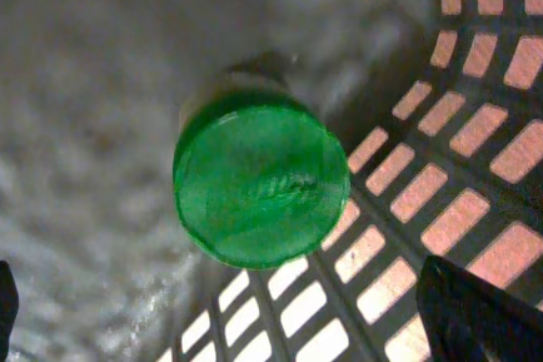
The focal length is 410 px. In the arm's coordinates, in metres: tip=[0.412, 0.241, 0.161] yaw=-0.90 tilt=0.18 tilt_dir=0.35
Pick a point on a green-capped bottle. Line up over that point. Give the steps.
Green-capped bottle: pixel (259, 177)
Where the gripper would land: (209, 190)
Gap right in the picture ~ 0.018 m
Gap up in the picture ~ 0.005 m
Picture right, in the arm's axes = (cos(yaw), sin(yaw)) = (cos(-0.90), sin(-0.90)) = (0.622, -0.783)
Picture up, in the arm's axes = (-sin(yaw), cos(yaw)) = (0.783, 0.622)
Move = gap right * picture right + gap up * picture up = 0.018 * (0.622, -0.783) + 0.005 * (0.783, 0.622) = (0.015, -0.011) m
Goal = tip + move = (0.412, 0.241) + (0.015, -0.011) = (0.427, 0.230) m
Distance to move = sqrt(0.015**2 + (-0.011)**2) = 0.019 m
Lined up already (within 0.02 m)? 0.019 < 0.02, so yes
